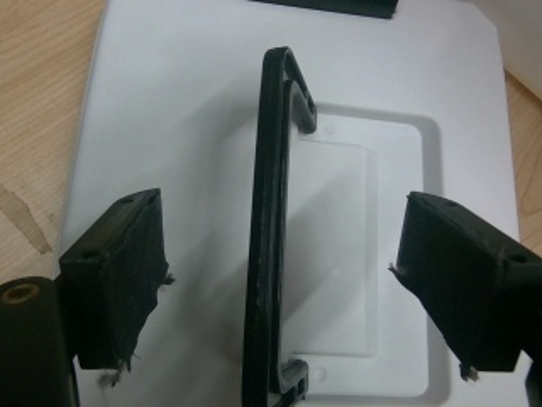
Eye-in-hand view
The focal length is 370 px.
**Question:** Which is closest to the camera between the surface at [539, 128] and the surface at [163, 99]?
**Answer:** the surface at [163, 99]

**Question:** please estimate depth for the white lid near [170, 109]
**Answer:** 143 millimetres

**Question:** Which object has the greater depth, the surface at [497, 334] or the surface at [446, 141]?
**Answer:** the surface at [446, 141]

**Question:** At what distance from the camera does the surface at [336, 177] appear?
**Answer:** 149 millimetres

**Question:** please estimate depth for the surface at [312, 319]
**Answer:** 136 millimetres

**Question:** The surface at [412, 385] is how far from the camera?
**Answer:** 137 millimetres

